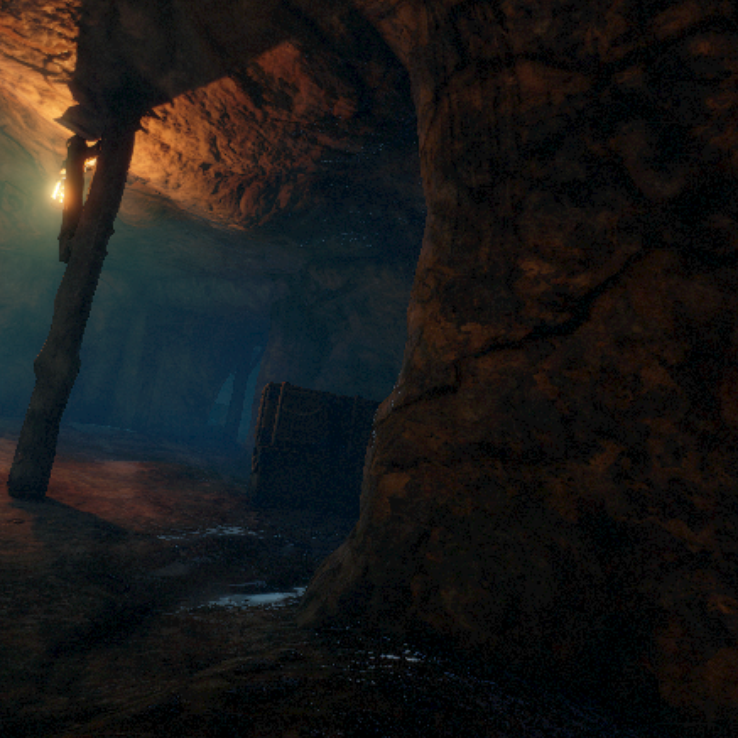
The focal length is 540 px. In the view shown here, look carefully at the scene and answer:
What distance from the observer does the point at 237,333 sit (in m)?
20.3

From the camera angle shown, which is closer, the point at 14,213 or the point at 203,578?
the point at 203,578

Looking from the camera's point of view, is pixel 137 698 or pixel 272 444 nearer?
pixel 137 698

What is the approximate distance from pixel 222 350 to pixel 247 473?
32.3 feet

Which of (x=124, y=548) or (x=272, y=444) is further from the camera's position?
(x=272, y=444)

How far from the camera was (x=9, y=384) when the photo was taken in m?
15.6

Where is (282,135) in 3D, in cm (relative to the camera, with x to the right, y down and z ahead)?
(-112, -301, 662)

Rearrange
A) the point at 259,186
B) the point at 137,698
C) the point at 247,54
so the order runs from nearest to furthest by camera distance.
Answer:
1. the point at 137,698
2. the point at 247,54
3. the point at 259,186

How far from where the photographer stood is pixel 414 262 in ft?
36.2

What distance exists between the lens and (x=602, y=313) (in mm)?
3256

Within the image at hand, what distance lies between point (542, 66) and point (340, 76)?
250cm

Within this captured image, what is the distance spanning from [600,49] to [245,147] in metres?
4.73

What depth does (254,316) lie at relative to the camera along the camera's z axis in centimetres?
1826

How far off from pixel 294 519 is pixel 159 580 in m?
3.34

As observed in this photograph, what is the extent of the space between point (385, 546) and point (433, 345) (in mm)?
1410

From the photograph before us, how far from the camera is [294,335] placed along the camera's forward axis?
586 inches

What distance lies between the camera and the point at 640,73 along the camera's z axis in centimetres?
343

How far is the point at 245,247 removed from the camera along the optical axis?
12694 mm

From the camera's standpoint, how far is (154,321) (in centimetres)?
1813

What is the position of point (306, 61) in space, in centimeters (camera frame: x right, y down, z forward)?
(-64, -316, 523)

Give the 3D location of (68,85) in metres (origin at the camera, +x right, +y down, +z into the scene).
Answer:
(-3.60, -3.40, 5.79)

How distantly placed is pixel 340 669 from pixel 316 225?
28.4ft

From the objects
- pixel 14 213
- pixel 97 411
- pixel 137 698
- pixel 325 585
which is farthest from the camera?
pixel 97 411
